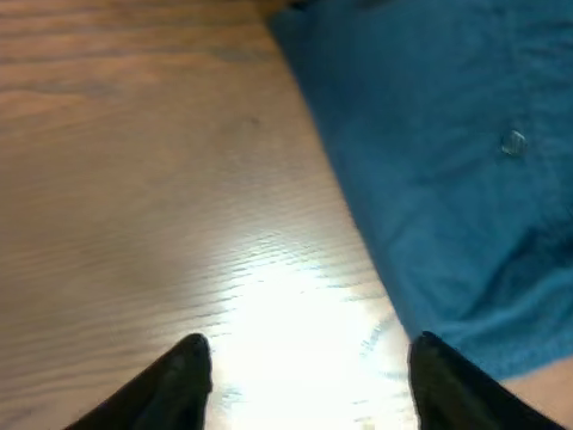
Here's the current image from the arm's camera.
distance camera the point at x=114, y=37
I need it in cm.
23.1 centimeters

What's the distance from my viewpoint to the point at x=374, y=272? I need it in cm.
27.3 centimeters

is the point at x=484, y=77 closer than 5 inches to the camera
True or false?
False

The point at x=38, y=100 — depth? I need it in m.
0.235 meters

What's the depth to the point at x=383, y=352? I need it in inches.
11.2 inches

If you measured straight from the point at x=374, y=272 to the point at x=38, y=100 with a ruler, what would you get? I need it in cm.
23.7 centimeters

